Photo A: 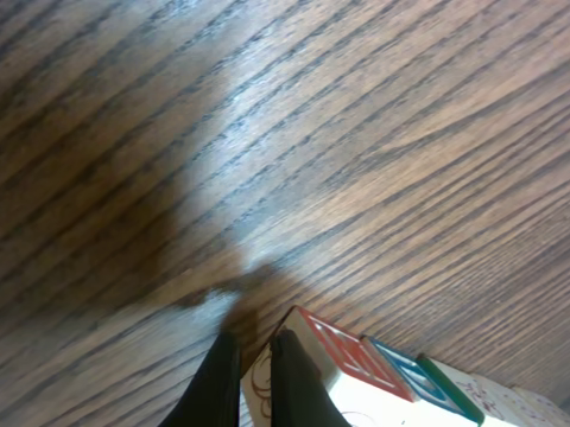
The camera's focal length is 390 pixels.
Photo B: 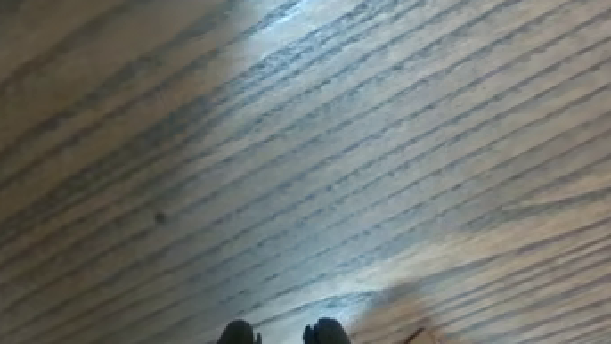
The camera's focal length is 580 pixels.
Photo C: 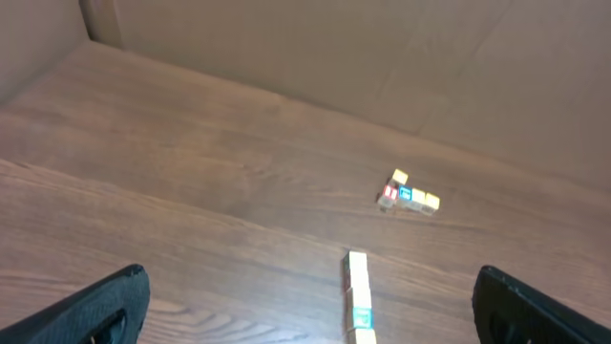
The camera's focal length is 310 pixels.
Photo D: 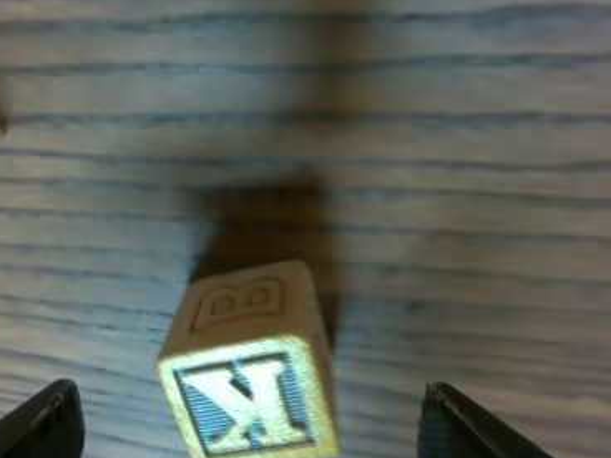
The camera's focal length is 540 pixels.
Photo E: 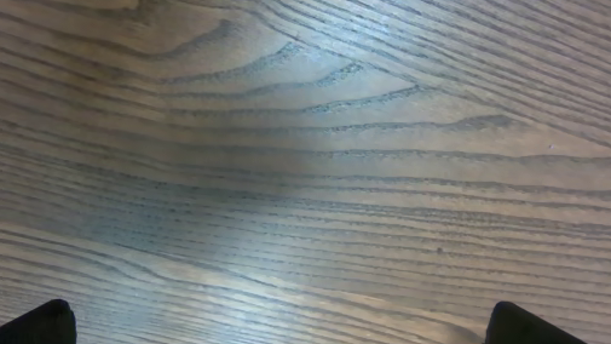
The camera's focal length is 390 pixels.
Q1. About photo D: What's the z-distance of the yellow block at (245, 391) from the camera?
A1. 9.9cm

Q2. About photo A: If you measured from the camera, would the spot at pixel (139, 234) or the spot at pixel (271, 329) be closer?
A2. the spot at pixel (139, 234)

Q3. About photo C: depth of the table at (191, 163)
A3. 60.2cm

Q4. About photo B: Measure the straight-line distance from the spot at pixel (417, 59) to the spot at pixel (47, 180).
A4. 11.3cm

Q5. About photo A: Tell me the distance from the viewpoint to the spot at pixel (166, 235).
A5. 9.6cm

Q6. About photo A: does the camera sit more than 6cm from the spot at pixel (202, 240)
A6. yes

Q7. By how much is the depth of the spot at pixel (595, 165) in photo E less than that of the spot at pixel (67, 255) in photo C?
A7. 22.6cm

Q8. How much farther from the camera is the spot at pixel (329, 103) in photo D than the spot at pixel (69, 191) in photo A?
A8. 2.7cm

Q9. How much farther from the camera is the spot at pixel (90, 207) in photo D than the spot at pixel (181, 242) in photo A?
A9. 2.1cm

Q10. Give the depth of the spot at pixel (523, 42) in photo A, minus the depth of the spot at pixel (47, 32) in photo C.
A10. -55.4cm

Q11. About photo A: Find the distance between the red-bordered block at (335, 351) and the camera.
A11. 10.2cm

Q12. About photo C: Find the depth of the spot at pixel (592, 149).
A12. 78.3cm

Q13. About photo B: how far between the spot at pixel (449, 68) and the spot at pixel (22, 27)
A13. 12.1cm

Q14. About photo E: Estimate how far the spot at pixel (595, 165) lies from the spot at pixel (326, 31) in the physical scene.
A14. 16.8cm

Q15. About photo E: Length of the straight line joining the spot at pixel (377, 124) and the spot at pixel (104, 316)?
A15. 18.0cm

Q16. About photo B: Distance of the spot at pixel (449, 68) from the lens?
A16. 17.3cm

